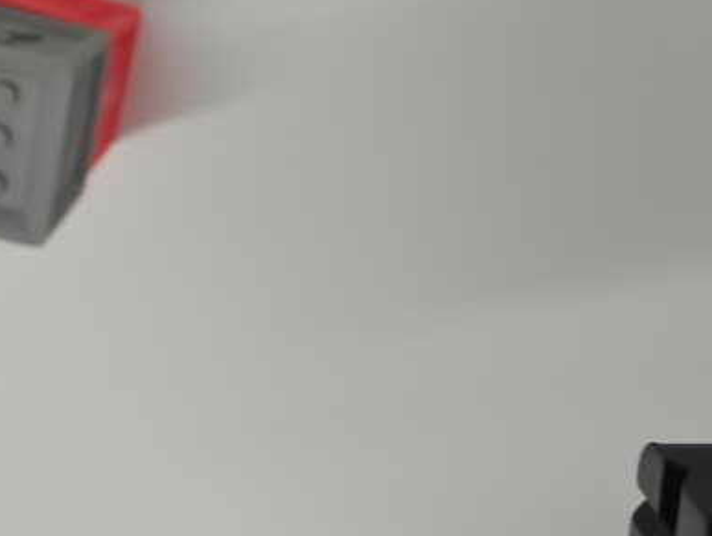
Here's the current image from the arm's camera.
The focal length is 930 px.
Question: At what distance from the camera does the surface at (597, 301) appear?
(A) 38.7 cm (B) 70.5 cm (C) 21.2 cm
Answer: A

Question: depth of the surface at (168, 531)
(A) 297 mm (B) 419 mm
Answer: B

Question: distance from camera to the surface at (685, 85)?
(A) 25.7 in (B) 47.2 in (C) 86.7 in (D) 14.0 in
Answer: D

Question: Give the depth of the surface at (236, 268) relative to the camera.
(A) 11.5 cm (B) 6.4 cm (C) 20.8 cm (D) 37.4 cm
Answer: D

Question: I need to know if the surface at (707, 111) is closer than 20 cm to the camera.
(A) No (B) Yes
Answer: A

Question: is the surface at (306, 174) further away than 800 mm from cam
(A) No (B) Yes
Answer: A

